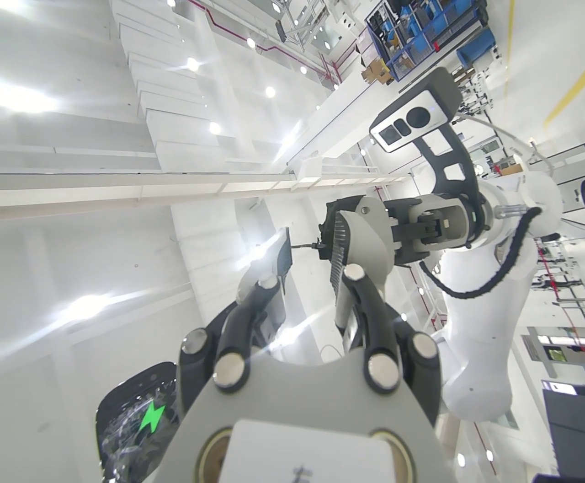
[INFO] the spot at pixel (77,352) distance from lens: 3.19 m.
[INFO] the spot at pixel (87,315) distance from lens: 3.40 m.
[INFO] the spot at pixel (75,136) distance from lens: 3.52 m.
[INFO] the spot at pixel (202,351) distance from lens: 0.07 m.
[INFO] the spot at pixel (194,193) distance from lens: 4.63 m.
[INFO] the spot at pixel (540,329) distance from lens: 5.64 m.
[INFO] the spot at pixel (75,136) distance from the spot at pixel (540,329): 11.56 m.
